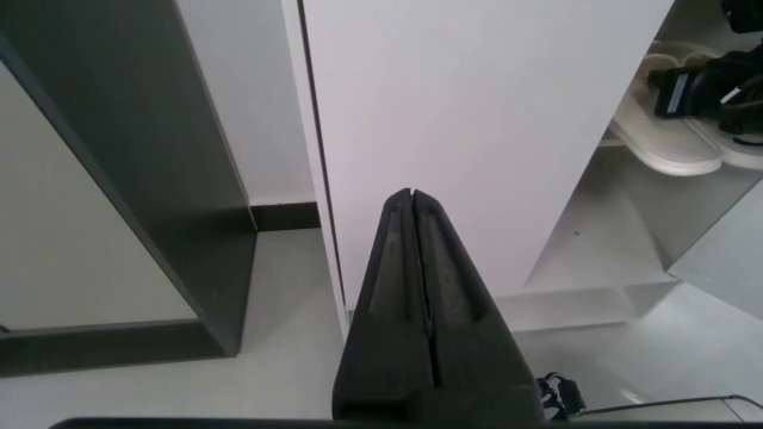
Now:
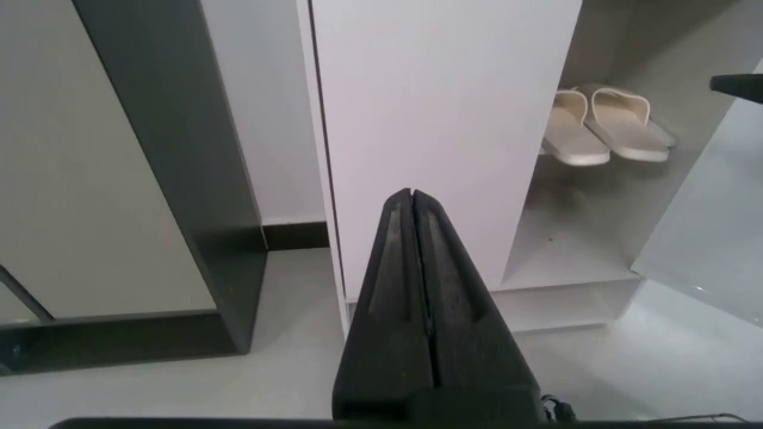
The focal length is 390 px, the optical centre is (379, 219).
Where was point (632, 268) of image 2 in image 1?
[669, 271]
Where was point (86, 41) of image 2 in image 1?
out of view
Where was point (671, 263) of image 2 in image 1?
[719, 271]
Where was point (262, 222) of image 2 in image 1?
[250, 202]
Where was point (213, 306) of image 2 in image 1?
[192, 315]
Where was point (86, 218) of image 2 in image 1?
[22, 231]
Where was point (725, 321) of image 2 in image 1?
[756, 318]
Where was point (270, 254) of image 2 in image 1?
[260, 235]
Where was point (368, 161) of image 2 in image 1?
[375, 165]
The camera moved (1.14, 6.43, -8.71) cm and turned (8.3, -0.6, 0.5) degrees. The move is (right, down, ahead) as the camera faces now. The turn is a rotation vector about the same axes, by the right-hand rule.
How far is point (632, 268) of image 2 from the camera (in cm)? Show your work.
Match in image 1: (669, 271)
Lens distortion: small
Corrected for the turn = (669, 271) rotated by (-8.3, 0.6, -0.5) degrees = (685, 328)
Parallax in y = 328 - 268 = 60 px
Pixels from centre = 328 - 219 = 109 px
Depth = (focal length * move down - pixels from centre * move ahead) / parallax = (390 * 6.43 - 109 * (-8.71)) / 60 = (2507.7 - (-949.39)) / 60 = 3457.09 / 60 = 57.6 cm
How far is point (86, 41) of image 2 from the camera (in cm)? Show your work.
Match in image 1: out of view, so can't triangulate
Depth by eye ~ 31.6 cm
